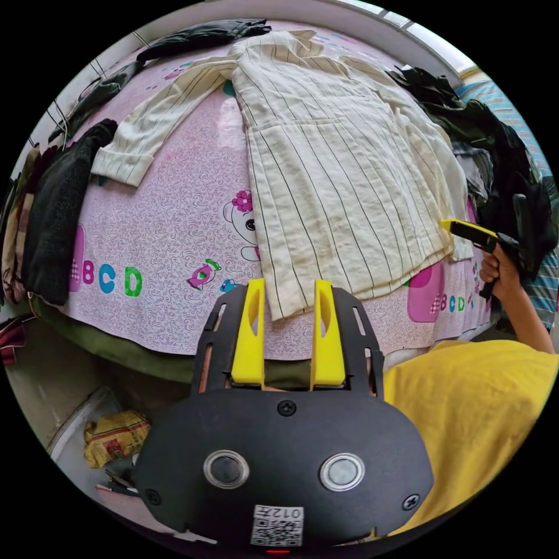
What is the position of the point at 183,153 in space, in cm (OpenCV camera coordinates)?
(-11.5, -15.1, 13.1)

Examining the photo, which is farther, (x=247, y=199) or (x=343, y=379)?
(x=247, y=199)

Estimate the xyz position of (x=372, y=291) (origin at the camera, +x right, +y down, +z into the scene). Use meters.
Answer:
(0.104, 0.008, 0.173)

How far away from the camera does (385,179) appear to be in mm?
163

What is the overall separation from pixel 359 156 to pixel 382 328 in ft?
0.734

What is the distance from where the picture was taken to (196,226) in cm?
14.2

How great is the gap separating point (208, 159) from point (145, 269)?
135mm

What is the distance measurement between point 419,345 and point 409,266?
135mm

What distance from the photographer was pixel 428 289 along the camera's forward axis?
7.64 inches

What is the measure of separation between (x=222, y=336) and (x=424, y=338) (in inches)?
11.57

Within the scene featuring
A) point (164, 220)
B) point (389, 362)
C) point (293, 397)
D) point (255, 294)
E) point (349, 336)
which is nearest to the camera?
point (293, 397)

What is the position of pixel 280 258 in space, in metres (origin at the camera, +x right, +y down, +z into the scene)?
(-0.002, -0.025, 0.153)

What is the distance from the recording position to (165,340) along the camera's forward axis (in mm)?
136

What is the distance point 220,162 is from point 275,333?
19.1cm

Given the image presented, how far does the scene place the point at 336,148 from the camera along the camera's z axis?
15.6 cm

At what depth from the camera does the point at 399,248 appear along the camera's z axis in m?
0.170

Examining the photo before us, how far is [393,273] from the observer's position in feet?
0.556

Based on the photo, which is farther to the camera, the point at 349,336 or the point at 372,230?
the point at 372,230

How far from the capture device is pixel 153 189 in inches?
5.10

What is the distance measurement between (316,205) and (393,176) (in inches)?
5.43

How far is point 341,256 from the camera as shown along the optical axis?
162mm

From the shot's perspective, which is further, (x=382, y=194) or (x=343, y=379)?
(x=382, y=194)

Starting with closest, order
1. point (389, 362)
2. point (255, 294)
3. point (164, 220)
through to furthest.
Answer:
point (255, 294) < point (164, 220) < point (389, 362)
